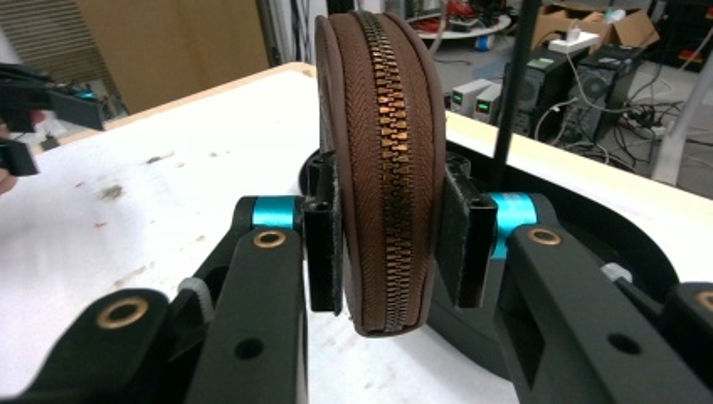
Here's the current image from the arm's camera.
[INFO] the pouch at <377, 169> camera range: 9.2 centimeters
[INFO] the spot at <264, 243> vs the spot at <179, 36> nearer: the spot at <264, 243>
[INFO] the spot at <579, 184> camera distance: 36.0 centimeters
[INFO] farther one between the spot at <64, 49> and the spot at <680, 265>: the spot at <64, 49>
[INFO] the spot at <476, 46> z distance from camera: 271.9 centimeters
[INFO] depth reading for the spot at <101, 137>: 49.4 centimeters
